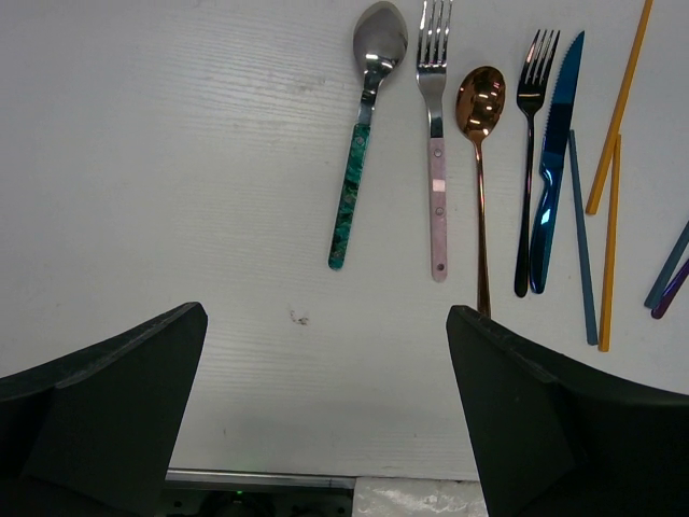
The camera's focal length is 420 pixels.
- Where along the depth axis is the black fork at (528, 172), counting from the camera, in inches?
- 13.6 in
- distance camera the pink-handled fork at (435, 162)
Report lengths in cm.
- 33.6 cm
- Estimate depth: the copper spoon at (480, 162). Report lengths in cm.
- 34.2 cm
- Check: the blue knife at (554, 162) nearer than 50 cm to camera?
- yep
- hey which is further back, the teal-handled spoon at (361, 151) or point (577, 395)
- the teal-handled spoon at (361, 151)
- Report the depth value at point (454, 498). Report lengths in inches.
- 14.8 in
